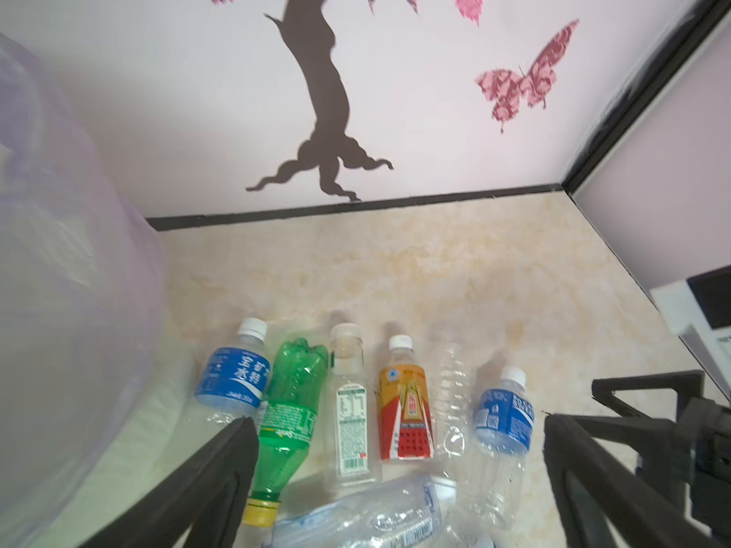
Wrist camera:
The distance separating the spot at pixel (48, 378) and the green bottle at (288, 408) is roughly 21.0 cm.
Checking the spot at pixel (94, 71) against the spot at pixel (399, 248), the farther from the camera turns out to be the spot at pixel (399, 248).
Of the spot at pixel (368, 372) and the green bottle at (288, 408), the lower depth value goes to the green bottle at (288, 408).
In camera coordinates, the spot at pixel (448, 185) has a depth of 64.1 cm.
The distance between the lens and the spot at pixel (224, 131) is 44.1 cm.
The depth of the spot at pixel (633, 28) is 45.9 cm.
